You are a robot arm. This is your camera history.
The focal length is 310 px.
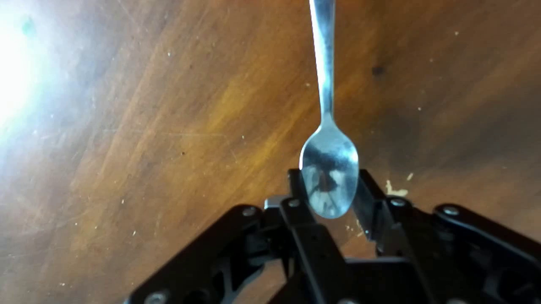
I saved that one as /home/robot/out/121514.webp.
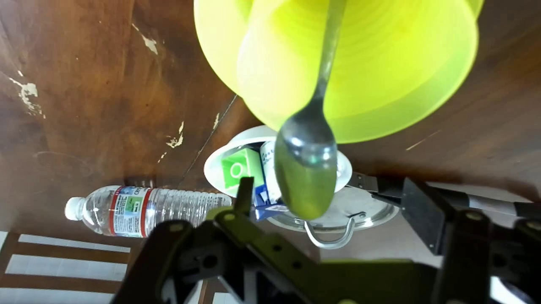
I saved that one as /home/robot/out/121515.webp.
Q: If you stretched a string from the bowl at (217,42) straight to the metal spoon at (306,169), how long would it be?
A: ~8.4cm
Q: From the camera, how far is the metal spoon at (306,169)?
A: ~12.1cm
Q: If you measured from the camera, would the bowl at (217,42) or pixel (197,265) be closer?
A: Pixel (197,265)
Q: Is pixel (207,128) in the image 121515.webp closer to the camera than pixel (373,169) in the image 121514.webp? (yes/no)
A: No
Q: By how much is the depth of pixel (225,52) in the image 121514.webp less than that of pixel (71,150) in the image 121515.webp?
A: 17.7cm
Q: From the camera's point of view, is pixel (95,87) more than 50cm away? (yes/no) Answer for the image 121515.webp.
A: No
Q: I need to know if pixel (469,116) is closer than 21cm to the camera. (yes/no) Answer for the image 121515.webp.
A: No
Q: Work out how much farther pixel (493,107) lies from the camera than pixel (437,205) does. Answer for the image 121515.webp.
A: ~13.1cm
